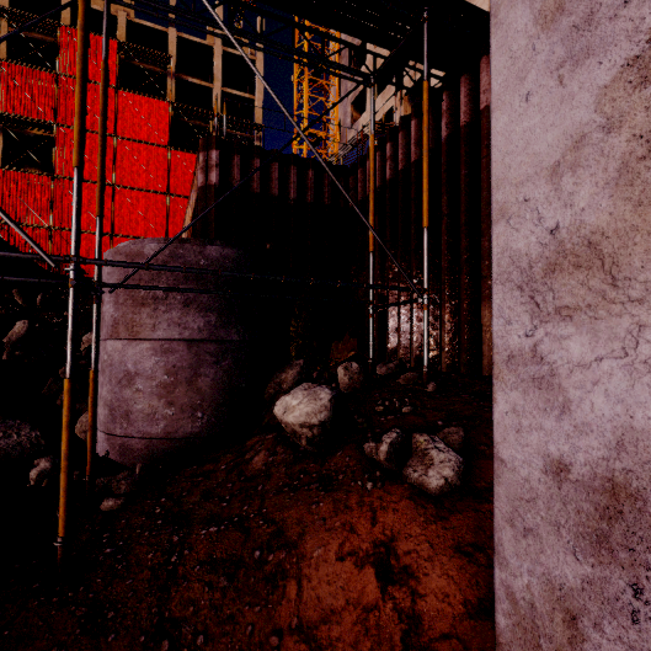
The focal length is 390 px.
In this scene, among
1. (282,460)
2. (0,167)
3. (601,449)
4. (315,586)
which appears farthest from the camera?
(0,167)

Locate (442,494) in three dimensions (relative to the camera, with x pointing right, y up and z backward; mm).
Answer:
(965, -1388, -3167)

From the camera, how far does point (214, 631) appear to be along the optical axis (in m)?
2.81

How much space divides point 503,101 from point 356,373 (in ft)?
15.3

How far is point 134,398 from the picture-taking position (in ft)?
20.1

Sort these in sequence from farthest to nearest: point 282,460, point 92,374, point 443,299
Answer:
point 443,299 → point 92,374 → point 282,460

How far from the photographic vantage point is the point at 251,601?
116 inches

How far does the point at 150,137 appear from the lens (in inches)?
1332

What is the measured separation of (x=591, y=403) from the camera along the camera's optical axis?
1.12m

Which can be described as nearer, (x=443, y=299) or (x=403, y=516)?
(x=403, y=516)

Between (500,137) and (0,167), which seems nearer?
(500,137)

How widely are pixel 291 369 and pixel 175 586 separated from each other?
3.93 metres

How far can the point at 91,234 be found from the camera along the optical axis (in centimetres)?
3175

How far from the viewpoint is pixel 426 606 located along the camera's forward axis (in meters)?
2.50

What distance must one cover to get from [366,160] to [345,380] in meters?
7.18

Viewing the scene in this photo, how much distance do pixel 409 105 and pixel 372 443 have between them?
2863 centimetres

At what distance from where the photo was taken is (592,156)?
1152 mm

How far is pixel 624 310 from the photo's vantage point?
1049 mm

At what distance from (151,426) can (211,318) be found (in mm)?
1860

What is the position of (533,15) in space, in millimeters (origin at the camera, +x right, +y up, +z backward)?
(727, 1080, -1371)

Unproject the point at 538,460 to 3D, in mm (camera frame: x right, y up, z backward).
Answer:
(710, -451, -1272)

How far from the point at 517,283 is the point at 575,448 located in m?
0.57

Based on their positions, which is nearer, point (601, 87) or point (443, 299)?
point (601, 87)
